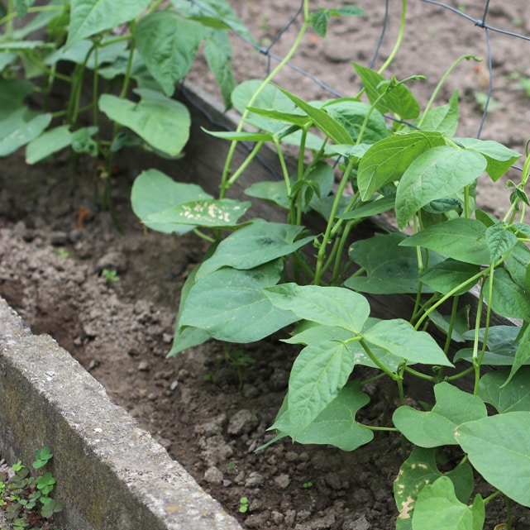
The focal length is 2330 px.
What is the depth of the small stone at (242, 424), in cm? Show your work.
Edges: (228, 422), (259, 422)
Physical span ≈ 2.7 cm
Apparent span = 259 − 228 = 31 px
Depth = focal length × physical span / apparent span = 2330 × 2.7 / 31 = 202.9 cm
